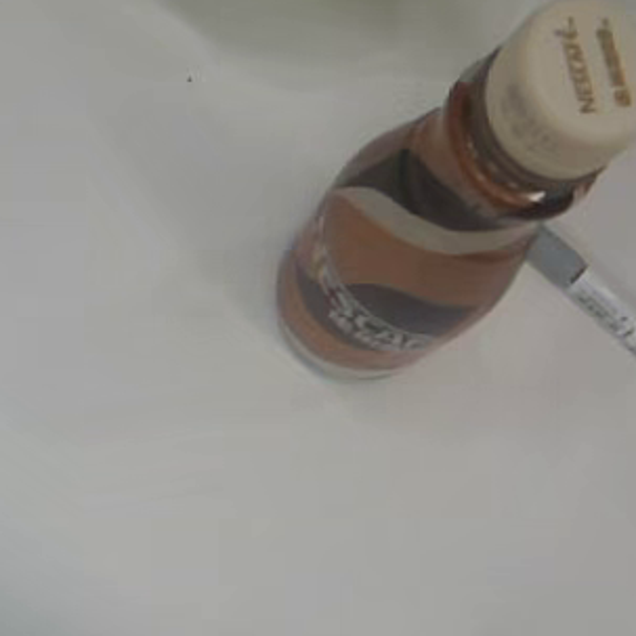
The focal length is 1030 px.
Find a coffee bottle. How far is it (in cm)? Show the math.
Position in the image: (410, 248)
Edges: (397, 128), (530, 240)
Size in pixels = √((530 − 397)² + (240 − 128)²) = 174 px
Actual size ≈ 4.4 cm
Depth = focal length × actual size ÷ size in pixels = 1030 × 4.4 ÷ 174 = 26.0 cm
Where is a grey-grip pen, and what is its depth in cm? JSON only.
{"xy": [555, 259], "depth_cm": 37.9}
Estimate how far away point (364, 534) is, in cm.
34.8
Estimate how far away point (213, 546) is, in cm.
33.1
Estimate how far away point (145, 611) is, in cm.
32.2
